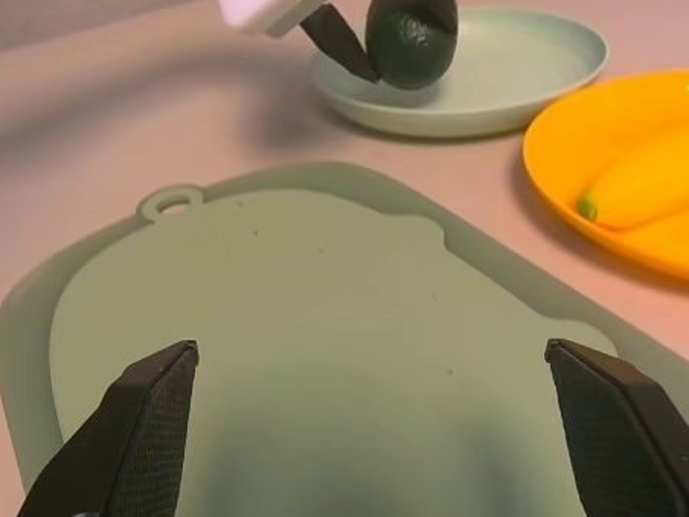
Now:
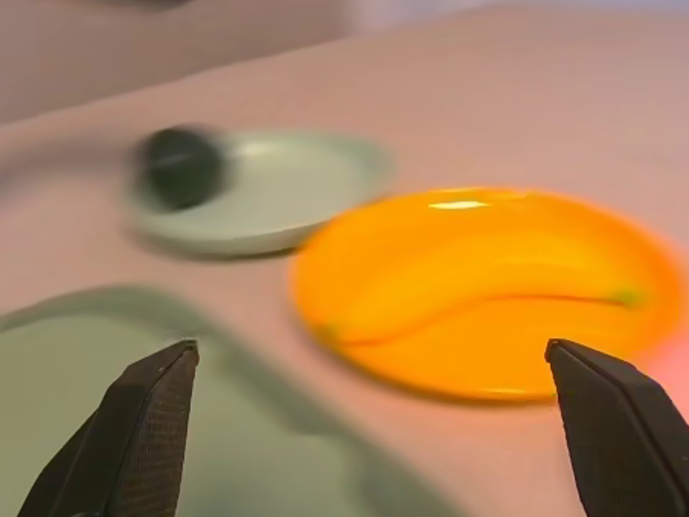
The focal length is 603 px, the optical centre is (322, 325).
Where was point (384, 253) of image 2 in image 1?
[619, 138]
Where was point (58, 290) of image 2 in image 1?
[264, 165]
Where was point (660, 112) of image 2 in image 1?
out of view
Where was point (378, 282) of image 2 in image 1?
[617, 168]
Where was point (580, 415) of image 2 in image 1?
on the gripper
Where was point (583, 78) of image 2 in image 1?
out of view
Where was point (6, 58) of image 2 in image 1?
out of view
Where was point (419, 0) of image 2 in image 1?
out of view
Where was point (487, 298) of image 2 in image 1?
out of view
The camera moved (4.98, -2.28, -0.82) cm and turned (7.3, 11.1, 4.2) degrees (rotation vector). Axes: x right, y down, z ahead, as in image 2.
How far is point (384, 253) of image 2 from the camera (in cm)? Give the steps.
In image 1: (619, 138)
Lens distortion: small
Without the rotation = (619, 138) rotated by (-7.3, -11.1, -4.2) degrees = (468, 214)
Shift in x = 468 - 384 = 84 px
Pixels from centre = 468 - 322 = 146 px
Depth = (focal length * move right - pixels from centre * move ahead) / shift = (603 * 4.98 - 146 * (-0.82)) / 84 = (3002.94 - (-119.72)) / 84 = 3122.66 / 84 = 37.2 cm
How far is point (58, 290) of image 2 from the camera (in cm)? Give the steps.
In image 1: (264, 165)
Lens distortion: small
Without the rotation = (264, 165) rotated by (-7.3, -11.1, -4.2) degrees = (136, 249)
Shift in x = 136 - 58 = 78 px
Pixels from centre = 136 - 322 = -186 px
Depth = (focal length * move right - pixels from centre * move ahead) / shift = (603 * 4.98 - (-186) * (-0.82)) / 78 = (3002.94 - 152.52) / 78 = 2850.42 / 78 = 36.5 cm
